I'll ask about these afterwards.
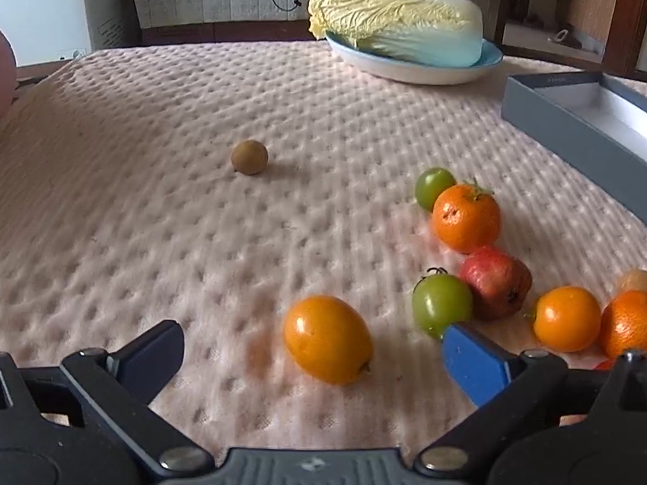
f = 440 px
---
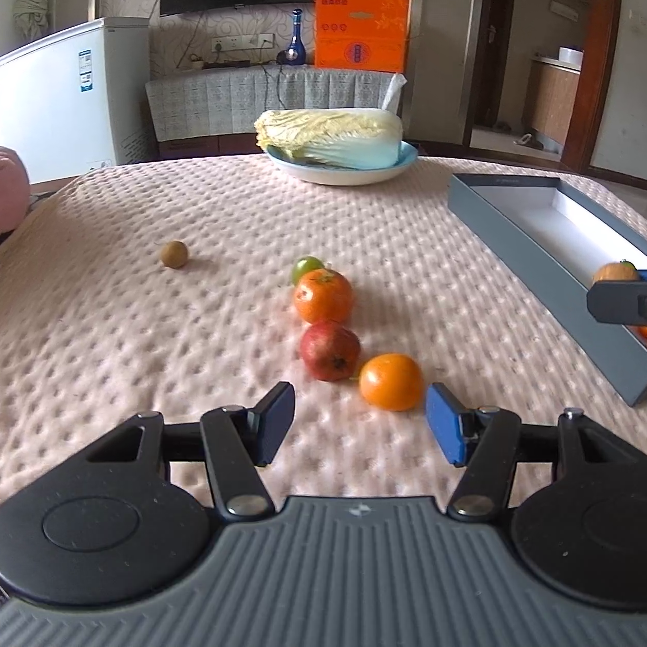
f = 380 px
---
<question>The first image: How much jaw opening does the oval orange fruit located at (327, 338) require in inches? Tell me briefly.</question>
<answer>Measured across, the oval orange fruit located at (327, 338) comes to 1.5 inches.</answer>
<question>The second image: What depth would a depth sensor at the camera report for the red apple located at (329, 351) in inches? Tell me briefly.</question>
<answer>The z-distance from the camera to the red apple located at (329, 351) is 8.1 inches.</answer>
